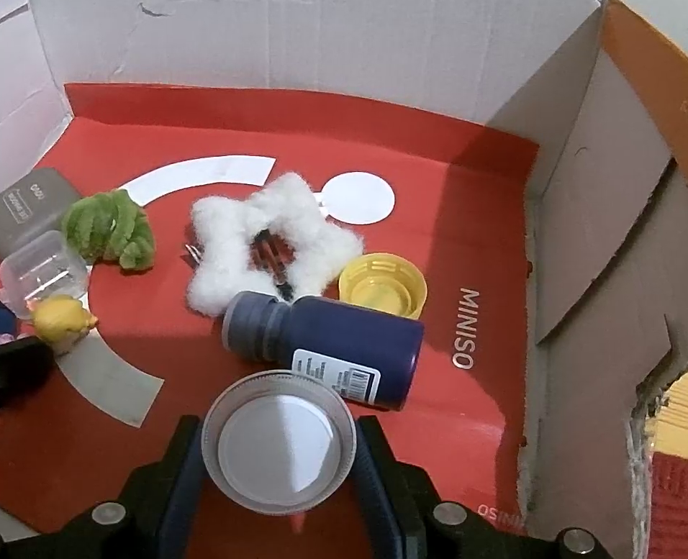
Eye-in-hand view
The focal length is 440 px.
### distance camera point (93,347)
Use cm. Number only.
14

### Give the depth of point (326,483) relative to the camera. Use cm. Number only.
11

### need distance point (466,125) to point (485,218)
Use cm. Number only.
4

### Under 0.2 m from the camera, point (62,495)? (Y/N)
Y

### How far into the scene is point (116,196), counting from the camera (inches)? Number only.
6

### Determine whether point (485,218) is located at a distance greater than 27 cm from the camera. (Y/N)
N

